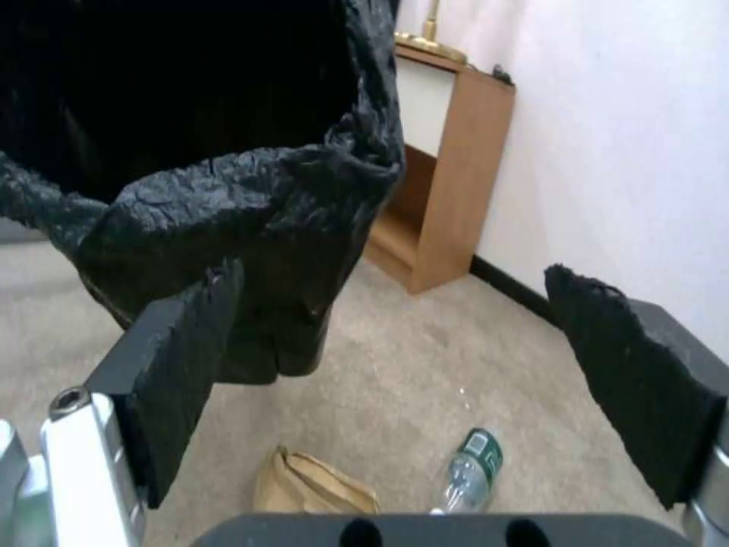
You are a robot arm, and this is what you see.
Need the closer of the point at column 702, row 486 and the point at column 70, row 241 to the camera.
point at column 702, row 486
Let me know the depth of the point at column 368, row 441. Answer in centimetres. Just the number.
57.2
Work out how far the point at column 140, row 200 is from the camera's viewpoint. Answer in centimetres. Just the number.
16.6
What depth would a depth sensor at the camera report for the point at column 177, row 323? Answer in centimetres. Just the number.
8.7
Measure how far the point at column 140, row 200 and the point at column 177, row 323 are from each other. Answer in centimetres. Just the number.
10.4
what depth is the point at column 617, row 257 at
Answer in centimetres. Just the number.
92.9
